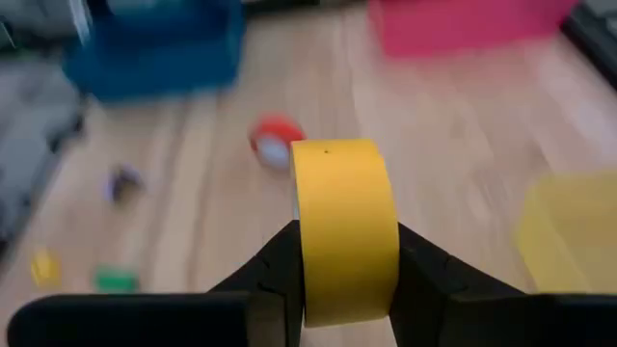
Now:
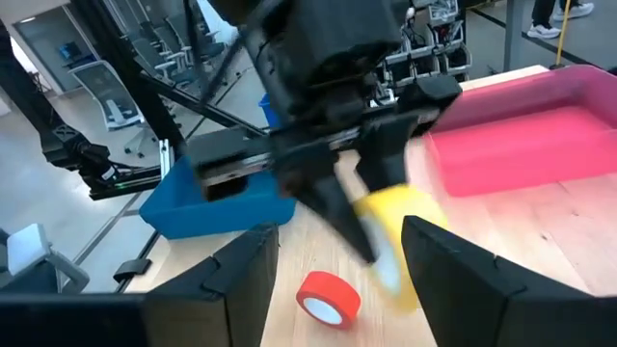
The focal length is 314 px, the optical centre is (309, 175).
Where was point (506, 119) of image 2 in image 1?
out of view
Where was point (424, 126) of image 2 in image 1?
out of view
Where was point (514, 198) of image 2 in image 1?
[441, 61]
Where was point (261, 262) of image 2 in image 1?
on the gripper
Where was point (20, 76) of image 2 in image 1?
out of view
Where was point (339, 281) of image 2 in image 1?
[289, 122]
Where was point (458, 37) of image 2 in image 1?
out of view
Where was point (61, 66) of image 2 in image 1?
out of view
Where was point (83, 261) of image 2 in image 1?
out of view
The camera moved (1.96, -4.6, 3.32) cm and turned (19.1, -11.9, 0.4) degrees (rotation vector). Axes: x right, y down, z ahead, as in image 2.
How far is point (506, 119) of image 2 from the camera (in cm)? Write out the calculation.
Same point in image 1: out of view, so can't triangulate
Estimated depth ≈ 51.6 cm
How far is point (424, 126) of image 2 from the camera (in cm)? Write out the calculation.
Same point in image 1: out of view, so can't triangulate
Estimated depth ≈ 24.4 cm
